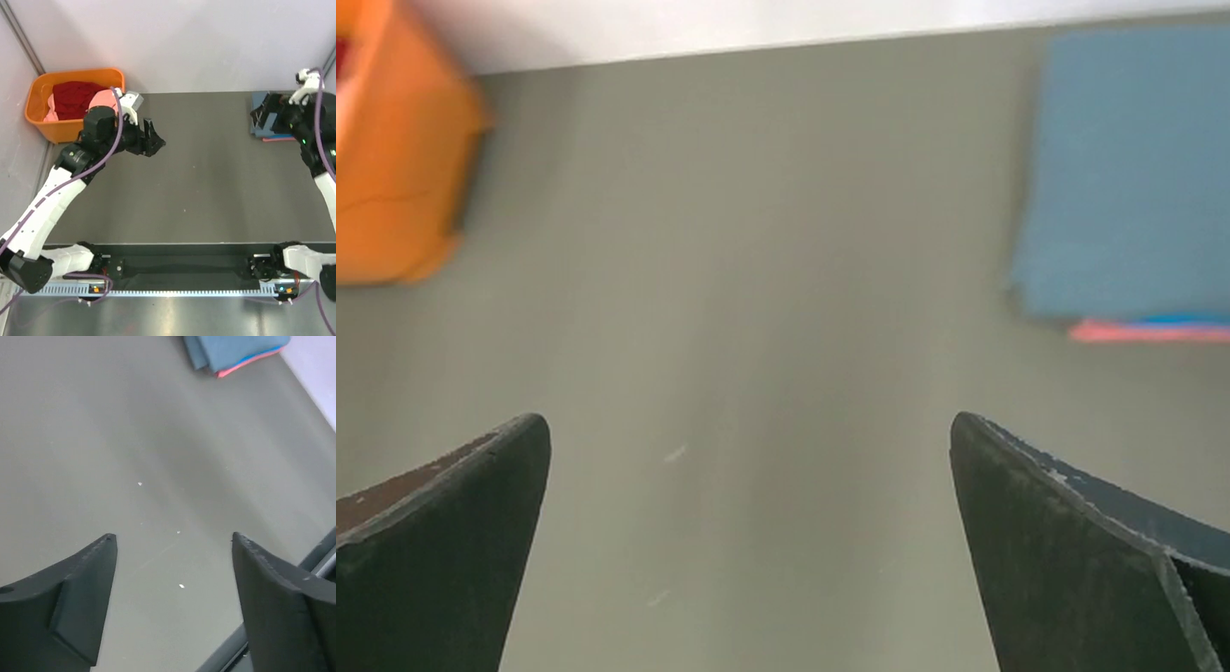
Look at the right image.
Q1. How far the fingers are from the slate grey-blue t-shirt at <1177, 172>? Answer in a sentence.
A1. From the end effector fingertips to the slate grey-blue t-shirt at <1177, 172> it is 45.0 cm.

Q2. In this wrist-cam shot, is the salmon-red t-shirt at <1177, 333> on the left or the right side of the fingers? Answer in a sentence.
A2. To bring the tool in line with the salmon-red t-shirt at <1177, 333>, nudge it right.

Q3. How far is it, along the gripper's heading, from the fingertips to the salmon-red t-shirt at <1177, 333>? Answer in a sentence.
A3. Counting only the direction the gripper points, the salmon-red t-shirt at <1177, 333> is ahead of the jaw tips by 20.4 cm.

